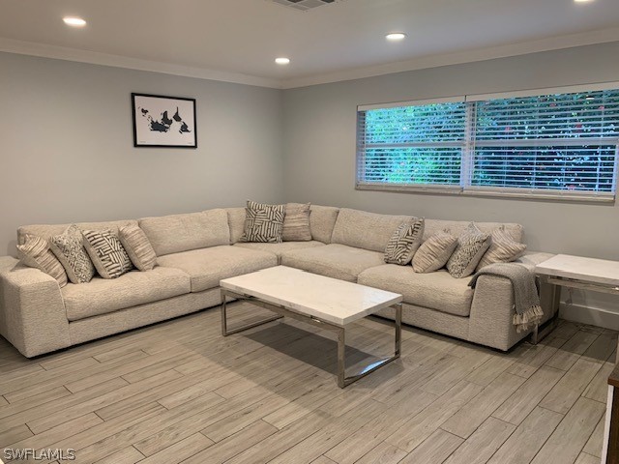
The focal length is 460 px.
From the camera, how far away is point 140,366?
3.12 m

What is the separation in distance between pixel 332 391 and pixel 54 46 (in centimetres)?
373

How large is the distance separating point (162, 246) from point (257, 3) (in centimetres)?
253

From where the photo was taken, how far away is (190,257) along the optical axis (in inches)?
174

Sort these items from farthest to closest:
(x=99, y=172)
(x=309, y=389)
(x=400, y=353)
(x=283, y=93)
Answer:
(x=283, y=93), (x=99, y=172), (x=400, y=353), (x=309, y=389)

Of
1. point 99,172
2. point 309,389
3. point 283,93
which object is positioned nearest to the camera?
point 309,389

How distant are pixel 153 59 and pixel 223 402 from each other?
349cm

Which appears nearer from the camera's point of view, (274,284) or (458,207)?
(274,284)

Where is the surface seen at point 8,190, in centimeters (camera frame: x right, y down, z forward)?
(-260, -35, 393)

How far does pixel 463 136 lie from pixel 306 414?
3125 millimetres

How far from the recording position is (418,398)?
271 cm

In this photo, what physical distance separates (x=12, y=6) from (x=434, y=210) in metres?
3.86

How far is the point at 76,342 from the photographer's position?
132 inches

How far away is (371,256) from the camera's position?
4.51 meters

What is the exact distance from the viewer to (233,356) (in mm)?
3287

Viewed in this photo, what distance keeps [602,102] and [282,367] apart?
324 centimetres

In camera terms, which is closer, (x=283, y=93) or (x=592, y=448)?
(x=592, y=448)

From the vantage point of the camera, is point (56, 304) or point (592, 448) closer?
point (592, 448)

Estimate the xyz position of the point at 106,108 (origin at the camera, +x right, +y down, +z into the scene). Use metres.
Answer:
(-1.98, -1.20, 4.44)

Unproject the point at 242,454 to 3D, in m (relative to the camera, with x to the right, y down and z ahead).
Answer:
(-0.32, 1.07, 2.19)

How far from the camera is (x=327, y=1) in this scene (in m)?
2.78

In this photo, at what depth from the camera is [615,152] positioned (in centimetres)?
361

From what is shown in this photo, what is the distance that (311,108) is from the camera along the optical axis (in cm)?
570
